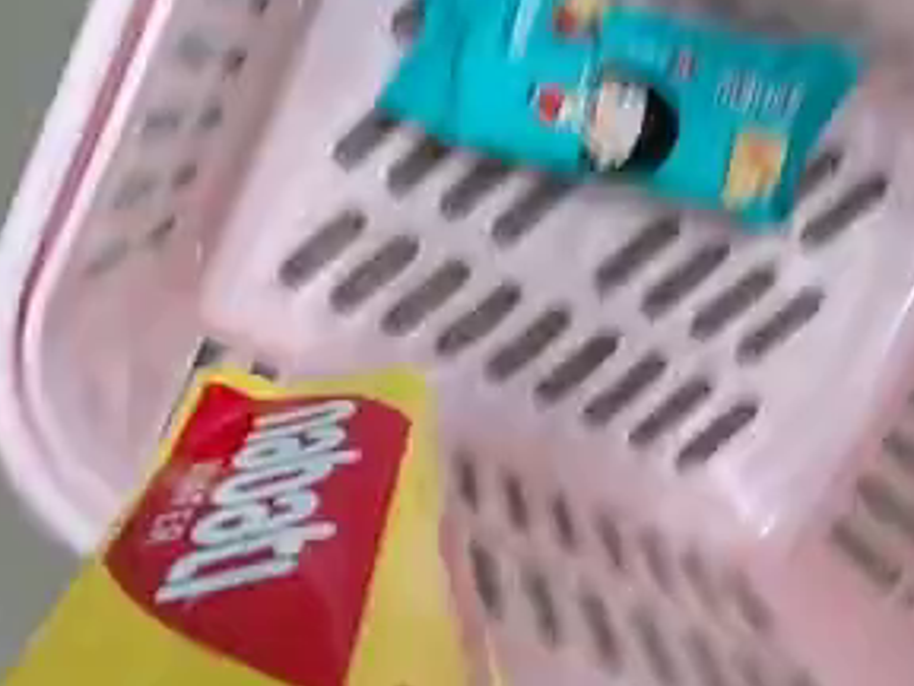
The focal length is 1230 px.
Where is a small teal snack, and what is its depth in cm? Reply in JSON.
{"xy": [528, 68], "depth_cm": 34.2}
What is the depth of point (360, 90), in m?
0.37
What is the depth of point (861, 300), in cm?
40.6
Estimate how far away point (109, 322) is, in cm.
29.0
